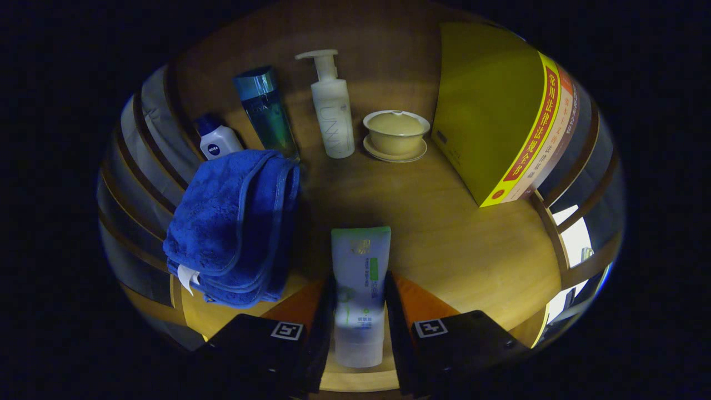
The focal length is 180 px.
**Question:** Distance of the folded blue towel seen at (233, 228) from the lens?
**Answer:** 0.119 m

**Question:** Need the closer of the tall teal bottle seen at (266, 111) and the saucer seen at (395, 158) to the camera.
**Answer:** The tall teal bottle

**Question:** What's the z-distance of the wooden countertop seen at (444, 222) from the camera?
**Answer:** 0.200 m

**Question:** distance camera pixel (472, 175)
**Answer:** 0.215 m

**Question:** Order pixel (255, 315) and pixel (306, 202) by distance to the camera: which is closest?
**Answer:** Pixel (255, 315)

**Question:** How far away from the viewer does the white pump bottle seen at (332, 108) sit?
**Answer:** 0.202 m

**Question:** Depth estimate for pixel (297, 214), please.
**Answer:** 0.225 m

